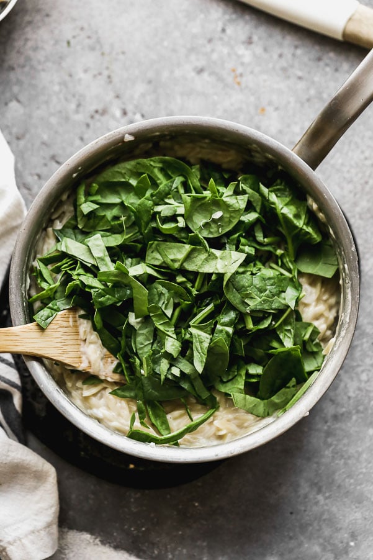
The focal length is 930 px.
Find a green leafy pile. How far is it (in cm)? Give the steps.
Pixel: (192, 286)
Endpoints: (75, 204), (313, 373)
Span in the image = sqrt((313 - 75)^2 + (373 - 204)^2) = 292 px
True span: about 17.1 cm
Depth = focal length * true span / span in the image = 930 * 17.1 / 292 = 54.5 cm
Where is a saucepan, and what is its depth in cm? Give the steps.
Pixel: (248, 151)
Endpoints: (68, 418), (372, 51)
Span in the image = sqrt((372 - 68)^2 + (418 - 51)^2) = 477 px
True span: about 27.3 cm
Depth = focal length * true span / span in the image = 930 * 27.3 / 477 = 53.2 cm
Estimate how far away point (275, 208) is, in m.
0.545
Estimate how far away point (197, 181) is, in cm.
55.7
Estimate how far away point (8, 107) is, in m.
0.625
